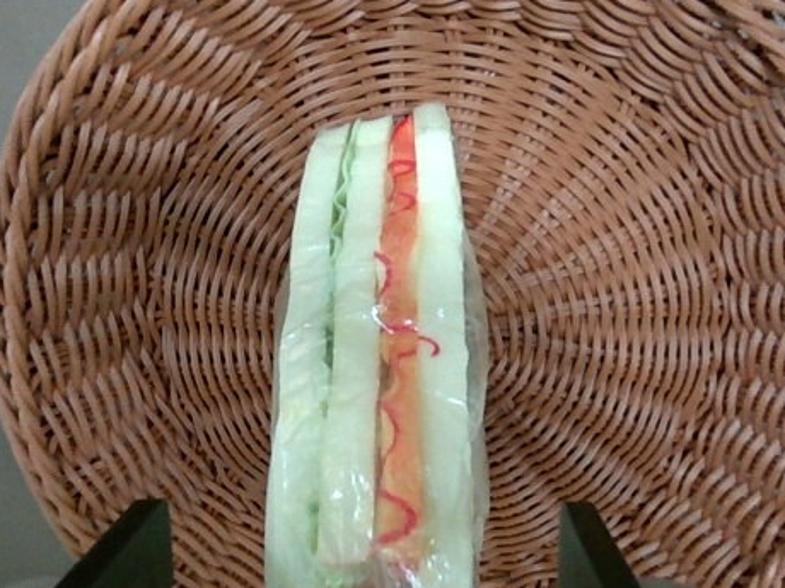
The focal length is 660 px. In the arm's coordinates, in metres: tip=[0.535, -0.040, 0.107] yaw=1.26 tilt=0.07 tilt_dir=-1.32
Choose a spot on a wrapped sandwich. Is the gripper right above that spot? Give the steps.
Wrapped sandwich: pixel (376, 435)
Going straight down, the gripper lands at: (370, 511)
Error right in the picture ≈ 0.002 m
Error up in the picture ≈ 0.022 m
Picture right, in the arm's axes = (cos(yaw), sin(yaw)) = (cos(1.26), sin(1.26)) = (0.306, 0.952)
Picture up, in the arm's axes = (-sin(yaw), cos(yaw)) = (-0.952, 0.306)
Move = error right × picture right + error up × picture up = 0.002 × (0.306, 0.952) + 0.022 × (-0.952, 0.306) = (-0.020, 0.009) m
Goal = tip + move = (0.535, -0.040) + (-0.020, 0.009) = (0.515, -0.031) m
Length of the move = √((-0.020)² + 0.009²) = 0.022 m
Lined up (within 0.02 m)? 0.022 ≥ 0.02, so no
